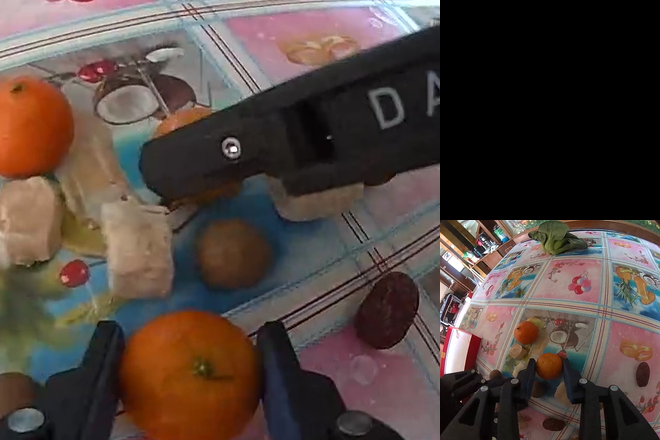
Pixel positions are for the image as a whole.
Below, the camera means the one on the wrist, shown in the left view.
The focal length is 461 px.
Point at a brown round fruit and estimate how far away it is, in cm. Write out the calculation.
Pixel: (234, 254)
Endpoints: (232, 218), (238, 290)
Span in pixels = sqrt((238 - 232)**2 + (290 - 218)**2) = 72 px
Real span ~ 2.1 cm
Depth = focal length * real span / span in pixels = 461 * 2.1 / 72 = 13.4 cm
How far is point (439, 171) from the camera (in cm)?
18.8
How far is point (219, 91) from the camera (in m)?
0.186
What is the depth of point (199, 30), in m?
0.206
